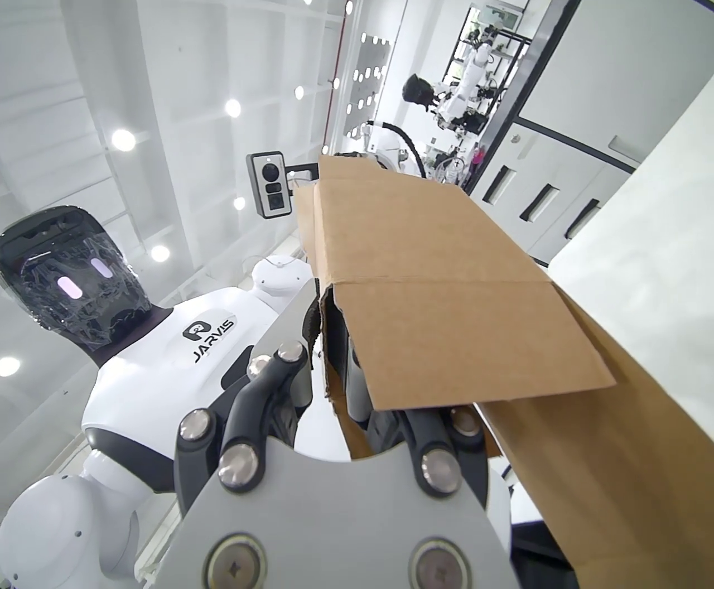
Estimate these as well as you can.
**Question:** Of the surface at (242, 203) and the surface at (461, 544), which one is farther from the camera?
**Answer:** surface at (242, 203)

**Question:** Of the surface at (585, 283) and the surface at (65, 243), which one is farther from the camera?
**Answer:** surface at (585, 283)

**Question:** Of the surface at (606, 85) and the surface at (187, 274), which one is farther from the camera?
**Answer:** surface at (187, 274)

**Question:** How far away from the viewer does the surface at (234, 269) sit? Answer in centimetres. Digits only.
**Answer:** 551.6

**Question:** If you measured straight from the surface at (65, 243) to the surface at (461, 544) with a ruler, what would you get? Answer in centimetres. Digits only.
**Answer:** 54.3

